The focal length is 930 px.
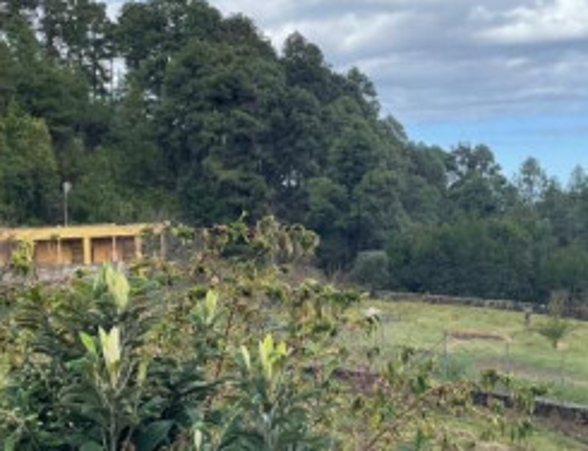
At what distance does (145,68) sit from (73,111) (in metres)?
5.30

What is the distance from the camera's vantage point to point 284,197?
3447cm

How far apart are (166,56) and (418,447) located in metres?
35.1

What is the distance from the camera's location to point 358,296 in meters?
3.65

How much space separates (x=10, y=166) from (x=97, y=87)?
14.9 m

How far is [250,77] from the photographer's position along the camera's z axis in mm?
33203

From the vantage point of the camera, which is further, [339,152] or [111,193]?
[339,152]

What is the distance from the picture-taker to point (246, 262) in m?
3.93

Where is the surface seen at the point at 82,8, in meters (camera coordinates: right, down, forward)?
(-8.22, -8.48, 38.18)

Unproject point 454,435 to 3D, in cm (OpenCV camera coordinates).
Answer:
(66, 86, 369)

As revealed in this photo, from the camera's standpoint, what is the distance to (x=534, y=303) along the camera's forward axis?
31605mm

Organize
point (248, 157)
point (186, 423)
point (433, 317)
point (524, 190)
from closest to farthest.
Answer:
point (186, 423) → point (433, 317) → point (248, 157) → point (524, 190)

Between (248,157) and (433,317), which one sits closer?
(433,317)

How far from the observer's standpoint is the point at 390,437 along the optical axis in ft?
11.2

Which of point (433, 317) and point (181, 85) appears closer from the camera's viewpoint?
point (433, 317)

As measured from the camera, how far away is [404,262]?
110 feet

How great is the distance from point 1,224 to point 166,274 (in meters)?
19.5

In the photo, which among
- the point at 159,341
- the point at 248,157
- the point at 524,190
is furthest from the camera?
the point at 524,190

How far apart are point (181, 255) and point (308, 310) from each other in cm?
208

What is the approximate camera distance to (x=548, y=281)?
104ft

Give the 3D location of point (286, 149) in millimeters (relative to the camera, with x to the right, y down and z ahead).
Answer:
(-207, -2690, 33989)

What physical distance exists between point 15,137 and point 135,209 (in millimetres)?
4272

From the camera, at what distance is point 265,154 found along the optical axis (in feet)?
110
